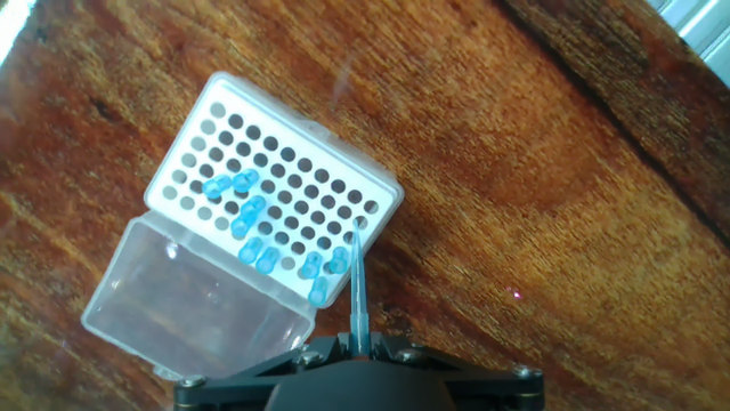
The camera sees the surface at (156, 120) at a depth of 322 mm.
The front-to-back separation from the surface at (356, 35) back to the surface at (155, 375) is 55 mm.
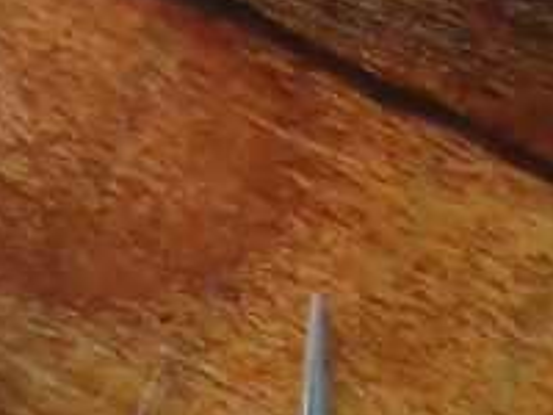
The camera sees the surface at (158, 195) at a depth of 323 mm.
